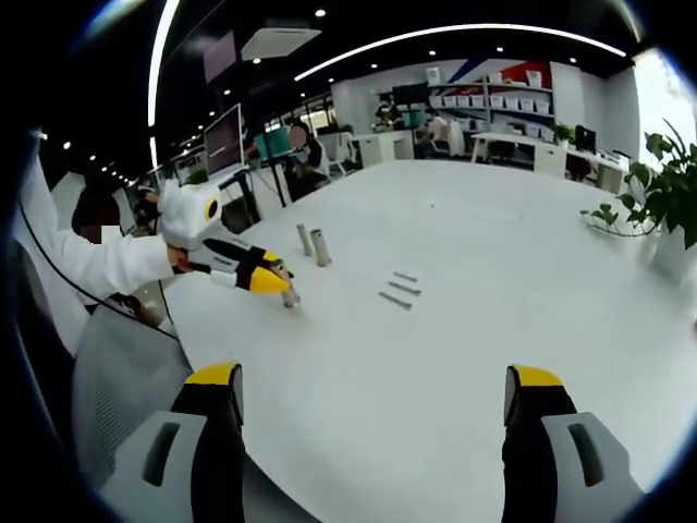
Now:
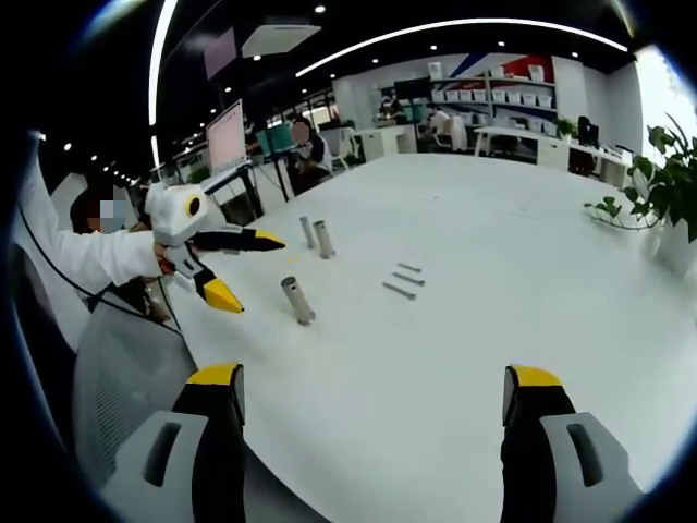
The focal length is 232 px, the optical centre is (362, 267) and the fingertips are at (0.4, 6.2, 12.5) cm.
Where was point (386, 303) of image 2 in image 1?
[382, 312]
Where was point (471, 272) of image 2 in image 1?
[466, 281]
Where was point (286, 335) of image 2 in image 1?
[284, 340]
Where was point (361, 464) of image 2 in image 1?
[357, 467]
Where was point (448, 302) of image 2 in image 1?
[443, 311]
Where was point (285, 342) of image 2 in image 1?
[282, 347]
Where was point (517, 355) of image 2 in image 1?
[515, 358]
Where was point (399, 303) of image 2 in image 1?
[395, 312]
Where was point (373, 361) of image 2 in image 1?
[369, 368]
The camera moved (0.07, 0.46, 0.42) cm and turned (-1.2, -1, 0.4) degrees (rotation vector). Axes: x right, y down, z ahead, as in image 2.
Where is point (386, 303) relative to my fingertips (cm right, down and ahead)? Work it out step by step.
Same point in image 1: (382, 312)
Lens distortion: small
Corrected for the turn = (382, 312) rotated by (1.2, 1, -0.4) degrees = (386, 307)
Disparity in y = 307 − 303 = 4 px, too small to triangulate
Depth ≈ 28.7 cm
Right of the camera ≈ 3.1 cm
Down from the camera ≈ 4.6 cm
Offset = (right, down, depth) − fingertips = (3.1, 4.6, 28.7) − (0.4, 6.2, 12.5) = (2.7, -1.6, 16.2) cm
Between the fingers? no
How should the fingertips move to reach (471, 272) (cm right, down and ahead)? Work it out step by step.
Same point in image 1: (466, 281)
Lens distortion: small
Corrected for the turn = (466, 281) rotated by (1.2, 1, -0.4) degrees = (471, 275)
Disparity in y = 275 − 272 = 3 px, too small to triangulate
Depth ≈ 29.9 cm
Right of the camera ≈ 15.2 cm
Down from the camera ≈ 0.8 cm
Offset = (right, down, depth) − fingertips = (15.2, 0.8, 29.9) − (0.4, 6.2, 12.5) = (14.8, -5.4, 17.4) cm
Between the fingers? no
